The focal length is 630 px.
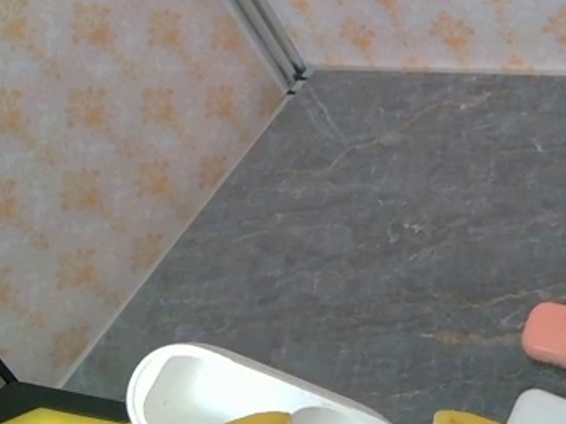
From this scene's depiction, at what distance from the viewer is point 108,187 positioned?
79.0 centimetres

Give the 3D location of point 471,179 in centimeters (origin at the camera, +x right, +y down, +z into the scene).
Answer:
(18.1, -3.1, 58.7)

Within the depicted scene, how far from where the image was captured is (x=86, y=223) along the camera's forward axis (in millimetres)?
778

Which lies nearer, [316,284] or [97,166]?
[316,284]

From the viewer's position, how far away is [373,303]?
552 millimetres

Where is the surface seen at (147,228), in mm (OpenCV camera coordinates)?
(-170, 20, 834)

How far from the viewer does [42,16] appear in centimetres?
70.5

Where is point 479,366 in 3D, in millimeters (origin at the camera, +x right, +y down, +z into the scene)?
(147, 116, 459)

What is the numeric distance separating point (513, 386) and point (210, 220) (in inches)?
16.75

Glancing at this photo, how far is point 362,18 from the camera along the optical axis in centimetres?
77.7

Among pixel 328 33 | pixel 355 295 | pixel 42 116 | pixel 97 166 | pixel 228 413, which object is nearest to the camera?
pixel 228 413

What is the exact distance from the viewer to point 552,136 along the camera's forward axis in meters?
0.569

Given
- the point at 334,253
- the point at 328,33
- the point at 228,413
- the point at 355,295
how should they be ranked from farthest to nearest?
the point at 328,33 > the point at 334,253 > the point at 355,295 > the point at 228,413

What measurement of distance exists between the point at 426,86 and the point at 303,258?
25.6 centimetres

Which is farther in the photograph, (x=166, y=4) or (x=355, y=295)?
(x=166, y=4)

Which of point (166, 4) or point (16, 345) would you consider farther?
point (166, 4)

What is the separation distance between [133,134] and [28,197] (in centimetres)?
14.3

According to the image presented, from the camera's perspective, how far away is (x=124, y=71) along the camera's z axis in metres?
0.780

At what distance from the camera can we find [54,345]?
77.4 centimetres

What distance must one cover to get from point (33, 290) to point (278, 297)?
0.997 feet

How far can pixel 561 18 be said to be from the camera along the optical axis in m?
0.594

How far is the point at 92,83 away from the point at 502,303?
1.721 ft

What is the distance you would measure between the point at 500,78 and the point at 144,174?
44.9 cm
